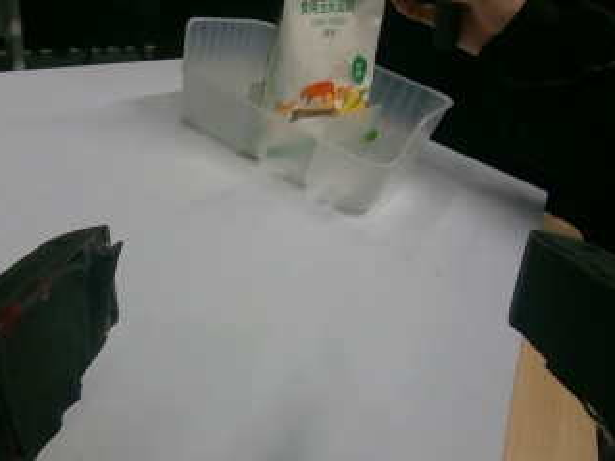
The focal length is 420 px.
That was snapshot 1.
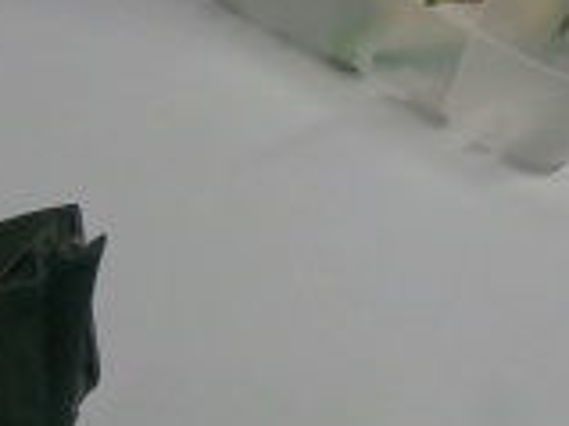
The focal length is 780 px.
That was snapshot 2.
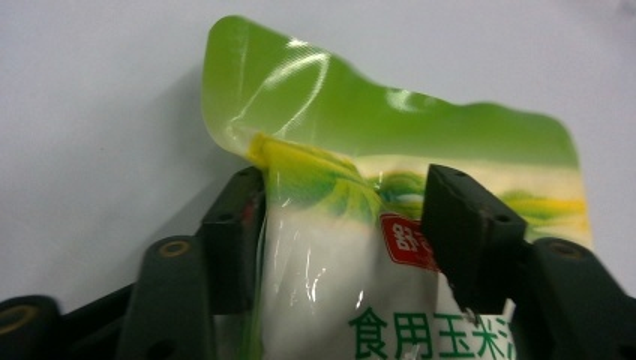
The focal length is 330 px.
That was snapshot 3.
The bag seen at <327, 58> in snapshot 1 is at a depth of 0.36 meters.
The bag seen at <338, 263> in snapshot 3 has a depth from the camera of 0.07 meters.
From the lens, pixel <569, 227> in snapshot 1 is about 0.53 meters away.
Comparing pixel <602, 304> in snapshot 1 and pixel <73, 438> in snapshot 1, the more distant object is pixel <73, 438> in snapshot 1.
